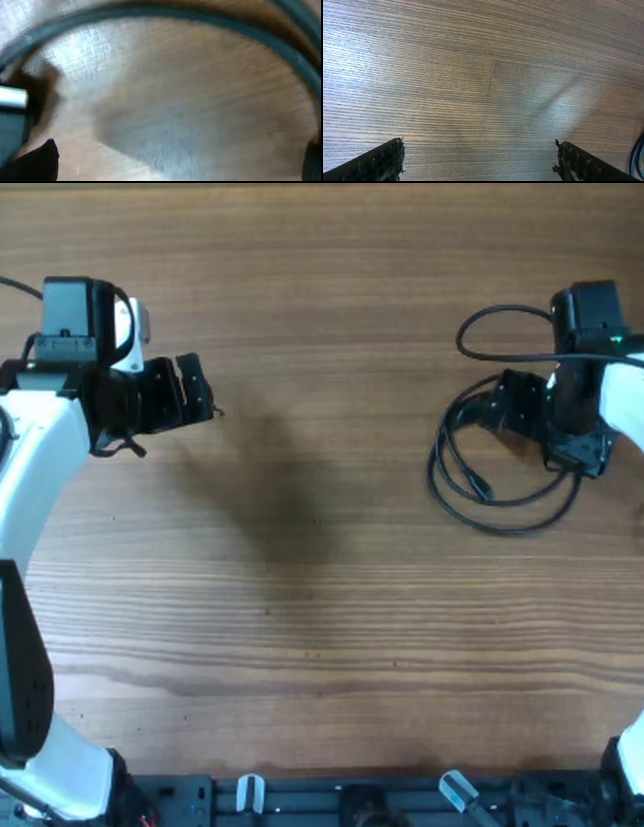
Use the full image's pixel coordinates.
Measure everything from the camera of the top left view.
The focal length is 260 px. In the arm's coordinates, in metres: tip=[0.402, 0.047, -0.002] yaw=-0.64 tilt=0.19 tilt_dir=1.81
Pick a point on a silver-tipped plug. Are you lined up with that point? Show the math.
Silver-tipped plug: at (3, 98)
Where the gripper would land: (187, 143)
Offset right in the image ~ -0.070 m
Offset up in the image ~ 0.019 m
Image right, in the arm's axes = (cos(yaw), sin(yaw)) = (cos(-0.64), sin(-0.64)) = (0.802, -0.597)
Image up, in the arm's axes = (-sin(yaw), cos(yaw)) = (0.597, 0.802)
Move = offset right * image right + offset up * image up = -0.070 * (0.802, -0.597) + 0.019 * (0.597, 0.802) = (-0.045, 0.057) m
New position = tip + move = (0.402, 0.047) + (-0.045, 0.057) = (0.357, 0.104) m
Distance to move = sqrt((-0.045)**2 + 0.057**2) = 0.073 m
Lined up (within 0.02 m)? 0.073 >= 0.02, so no
